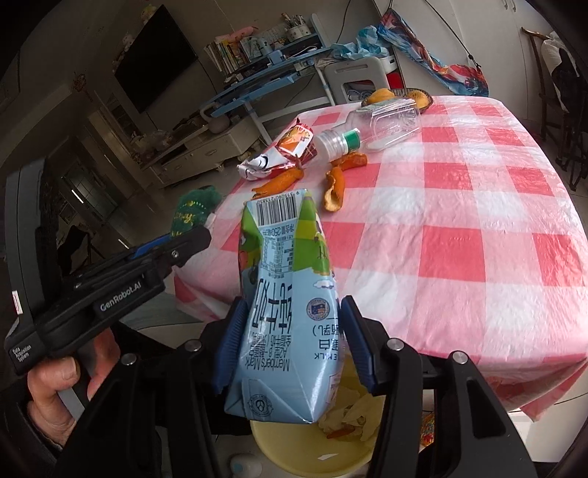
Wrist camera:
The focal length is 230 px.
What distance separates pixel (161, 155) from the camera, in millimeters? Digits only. 1831
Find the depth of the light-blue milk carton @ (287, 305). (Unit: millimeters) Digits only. 101
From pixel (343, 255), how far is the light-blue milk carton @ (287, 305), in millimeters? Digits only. 104
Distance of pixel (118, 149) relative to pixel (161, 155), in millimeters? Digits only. 1985
